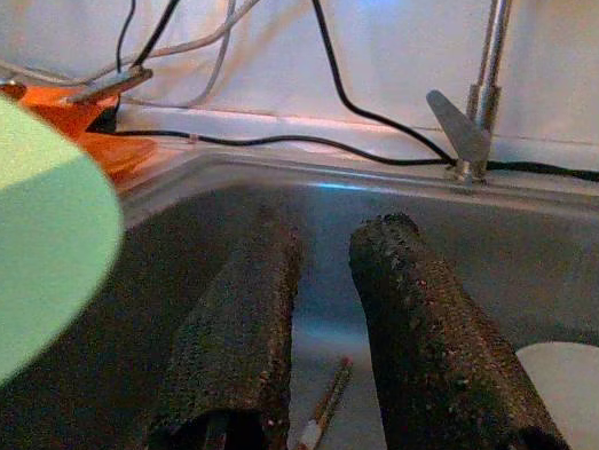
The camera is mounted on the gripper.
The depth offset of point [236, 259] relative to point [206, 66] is -42.1 centimetres.
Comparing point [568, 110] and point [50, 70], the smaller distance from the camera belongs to point [568, 110].
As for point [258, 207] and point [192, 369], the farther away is point [258, 207].
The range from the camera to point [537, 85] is 44.0 centimetres.
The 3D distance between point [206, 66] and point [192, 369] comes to 49.0 centimetres.
